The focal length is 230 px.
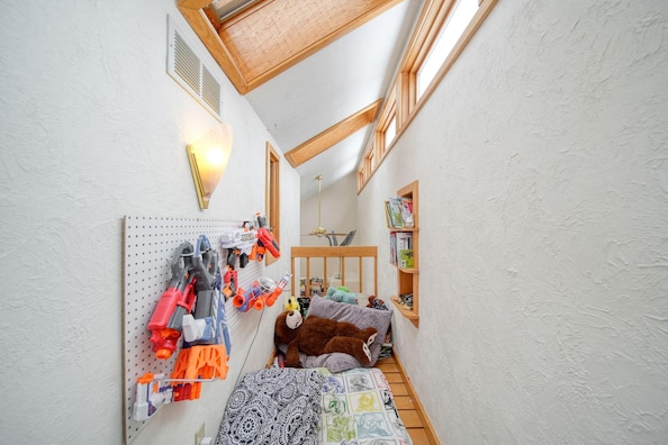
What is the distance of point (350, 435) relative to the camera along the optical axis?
4.08 ft

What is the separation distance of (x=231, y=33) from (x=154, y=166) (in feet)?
2.45

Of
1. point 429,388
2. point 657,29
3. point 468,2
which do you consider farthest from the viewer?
point 429,388

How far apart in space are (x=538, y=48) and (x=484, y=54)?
0.25 m

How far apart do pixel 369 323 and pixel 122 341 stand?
1784 millimetres

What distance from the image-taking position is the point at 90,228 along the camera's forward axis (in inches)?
18.6

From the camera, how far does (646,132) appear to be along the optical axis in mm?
341

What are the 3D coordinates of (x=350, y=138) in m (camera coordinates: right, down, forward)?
(0.23, -1.14, 3.14)

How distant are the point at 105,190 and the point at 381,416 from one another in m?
1.66

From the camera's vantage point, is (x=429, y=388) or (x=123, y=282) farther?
(x=429, y=388)

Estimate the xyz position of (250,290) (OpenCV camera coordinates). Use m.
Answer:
(-0.48, 0.39, 1.35)

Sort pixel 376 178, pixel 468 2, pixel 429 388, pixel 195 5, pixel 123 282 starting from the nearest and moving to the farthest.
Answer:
1. pixel 123 282
2. pixel 195 5
3. pixel 468 2
4. pixel 429 388
5. pixel 376 178

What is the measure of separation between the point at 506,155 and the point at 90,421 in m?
1.14

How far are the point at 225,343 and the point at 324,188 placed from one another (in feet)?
14.6

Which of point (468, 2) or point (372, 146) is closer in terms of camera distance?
point (468, 2)

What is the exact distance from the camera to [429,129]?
4.05ft

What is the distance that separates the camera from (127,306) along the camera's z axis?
21.4 inches

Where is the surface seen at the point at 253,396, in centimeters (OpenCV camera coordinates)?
(-40, 87, 117)

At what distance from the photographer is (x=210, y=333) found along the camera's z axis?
26.1 inches

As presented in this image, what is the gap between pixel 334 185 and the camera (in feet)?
17.2

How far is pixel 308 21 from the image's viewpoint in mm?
1155

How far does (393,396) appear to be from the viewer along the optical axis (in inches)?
59.8

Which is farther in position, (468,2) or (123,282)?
(468,2)
